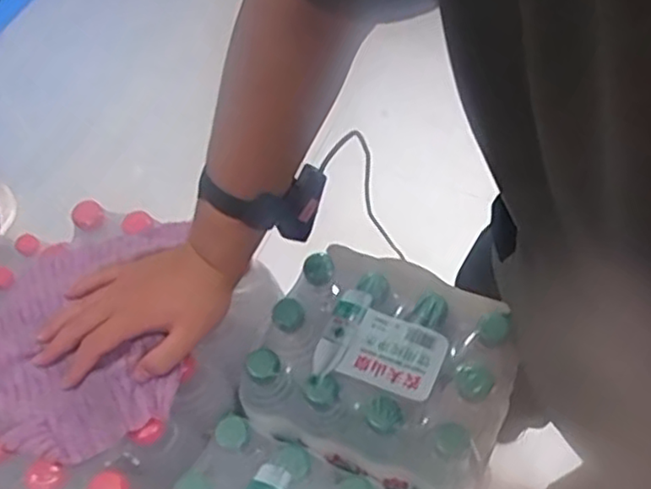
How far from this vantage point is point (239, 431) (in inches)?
23.19

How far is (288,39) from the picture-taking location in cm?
52.3

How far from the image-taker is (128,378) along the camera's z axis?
0.593 m

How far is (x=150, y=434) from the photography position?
58.0 centimetres

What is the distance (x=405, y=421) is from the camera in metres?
0.569

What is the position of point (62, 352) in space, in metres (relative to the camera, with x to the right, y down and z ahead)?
(-0.239, 0.099, 0.616)

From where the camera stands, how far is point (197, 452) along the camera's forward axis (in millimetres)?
678

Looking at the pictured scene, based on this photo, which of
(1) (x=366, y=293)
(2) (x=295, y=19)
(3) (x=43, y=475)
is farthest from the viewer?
(1) (x=366, y=293)

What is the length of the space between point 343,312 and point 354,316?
0.036ft

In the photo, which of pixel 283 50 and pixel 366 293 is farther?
pixel 366 293

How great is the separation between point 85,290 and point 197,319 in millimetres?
125

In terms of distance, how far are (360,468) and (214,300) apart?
21.4cm

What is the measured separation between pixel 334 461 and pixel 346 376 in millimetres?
105

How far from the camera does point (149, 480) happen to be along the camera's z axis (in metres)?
0.638

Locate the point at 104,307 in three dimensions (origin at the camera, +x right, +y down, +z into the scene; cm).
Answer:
(-20.0, 5.8, 61.2)

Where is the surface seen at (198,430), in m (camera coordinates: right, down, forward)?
(-0.129, 0.188, 0.680)

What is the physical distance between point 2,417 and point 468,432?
1.319ft

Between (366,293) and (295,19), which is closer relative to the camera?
(295,19)

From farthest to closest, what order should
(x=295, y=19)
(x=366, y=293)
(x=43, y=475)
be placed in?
(x=366, y=293) → (x=43, y=475) → (x=295, y=19)

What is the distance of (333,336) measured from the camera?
0.621 m

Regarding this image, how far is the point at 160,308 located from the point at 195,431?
6.14 inches

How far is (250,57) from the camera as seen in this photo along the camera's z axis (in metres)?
0.526
